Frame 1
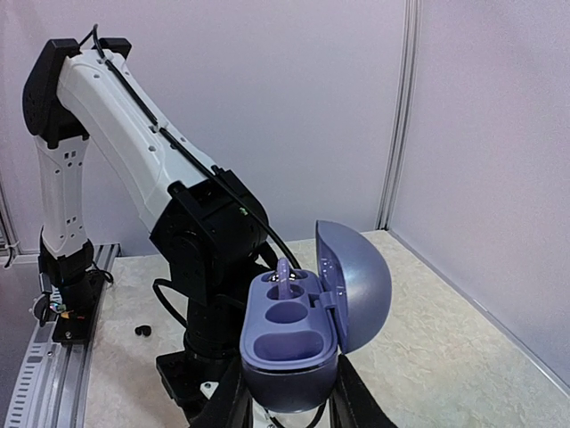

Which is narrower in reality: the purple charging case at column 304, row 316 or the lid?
The lid

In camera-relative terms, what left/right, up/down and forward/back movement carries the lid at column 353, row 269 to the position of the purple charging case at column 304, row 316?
Left 1.5 cm, then down 1.5 cm, then forward 0.1 cm

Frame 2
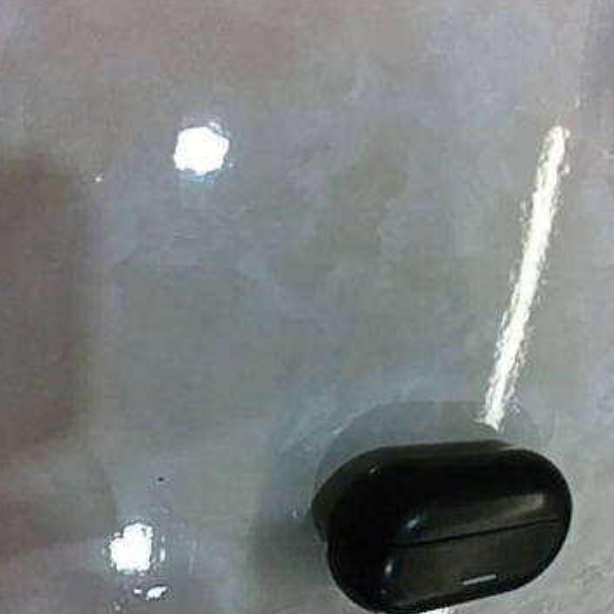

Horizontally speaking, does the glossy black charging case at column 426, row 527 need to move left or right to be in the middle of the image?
Left

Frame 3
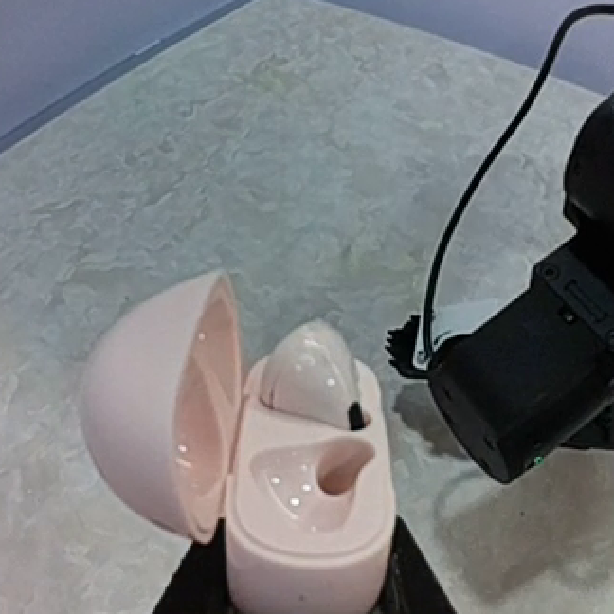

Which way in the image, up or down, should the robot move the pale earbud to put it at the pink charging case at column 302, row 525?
Down

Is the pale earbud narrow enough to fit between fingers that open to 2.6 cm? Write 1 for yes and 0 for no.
1

